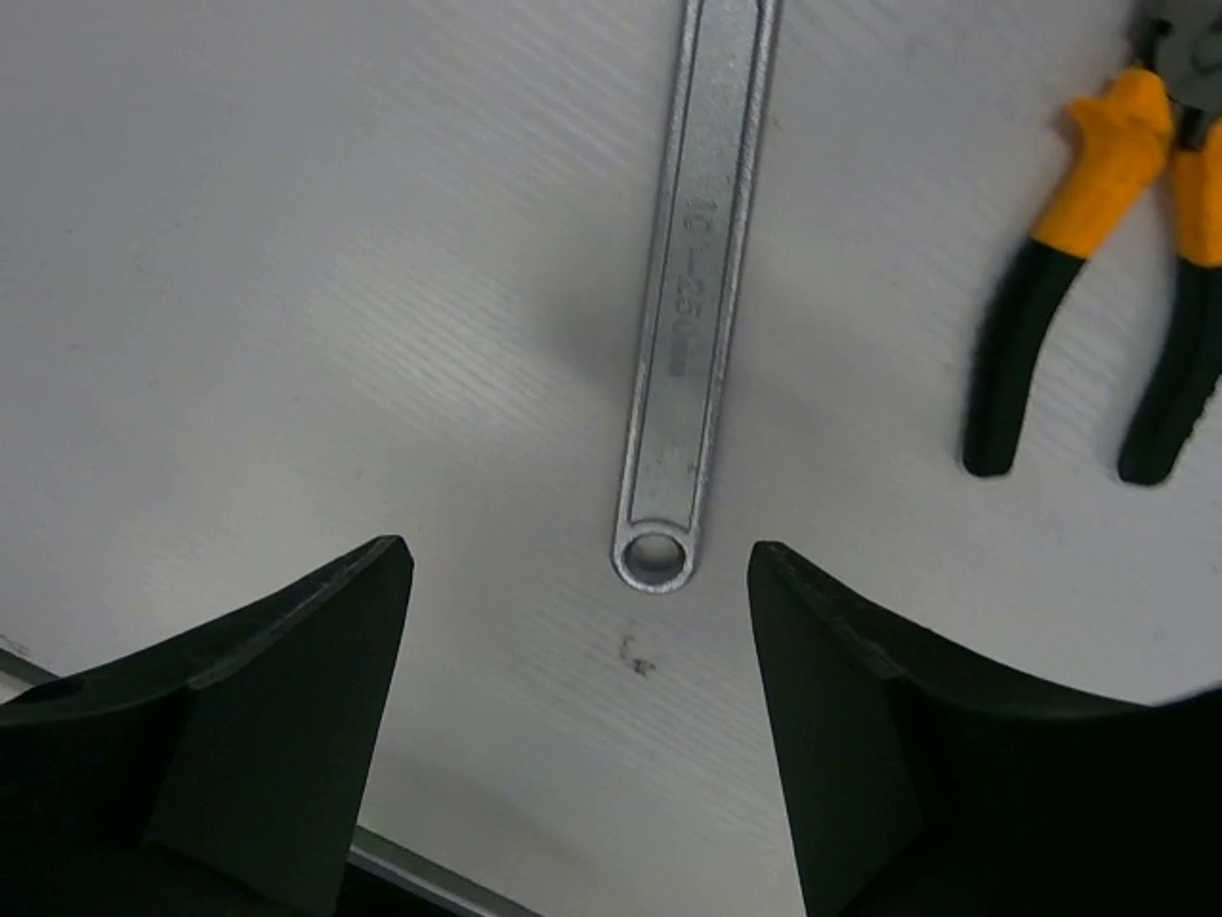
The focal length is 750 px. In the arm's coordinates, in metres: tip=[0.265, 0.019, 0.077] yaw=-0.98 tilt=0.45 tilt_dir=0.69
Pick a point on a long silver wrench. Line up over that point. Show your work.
Long silver wrench: pixel (728, 42)
Where the gripper would land: (597, 431)
Error right in the image ≈ 0.030 m
Error up in the image ≈ 0.095 m
Image right, in the arm's axes = (cos(yaw), sin(yaw)) = (cos(-0.98), sin(-0.98)) = (0.557, -0.830)
Image up, in the arm's axes = (-sin(yaw), cos(yaw)) = (0.830, 0.557)
Move = error right · image right + error up · image up = 0.030 · (0.557, -0.830) + 0.095 · (0.830, 0.557) = (0.096, 0.028) m
Target = tip + move = (0.265, 0.019) + (0.096, 0.028) = (0.361, 0.047) m
Distance to move = √(0.096² + 0.028²) = 0.100 m
Already lined up (within 0.02 m)? 0.100 ≥ 0.02, so no
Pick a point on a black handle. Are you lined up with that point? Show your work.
Black handle: pixel (1041, 276)
Where the gripper would land: (597, 431)
Error right in the image ≈ 0.104 m
Error up in the image ≈ 0.047 m
Image right, in the arm's axes = (cos(yaw), sin(yaw)) = (cos(-0.98), sin(-0.98)) = (0.557, -0.830)
Image up, in the arm's axes = (-sin(yaw), cos(yaw)) = (0.830, 0.557)
Move = error right · image right + error up · image up = 0.104 · (0.557, -0.830) + 0.047 · (0.830, 0.557) = (0.097, -0.060) m
Target = tip + move = (0.265, 0.019) + (0.097, -0.060) = (0.362, -0.041) m
Distance to move = √(0.097² + (-0.060)²) = 0.114 m
Lined up (within 0.02 m)? 0.114 ≥ 0.02, so no
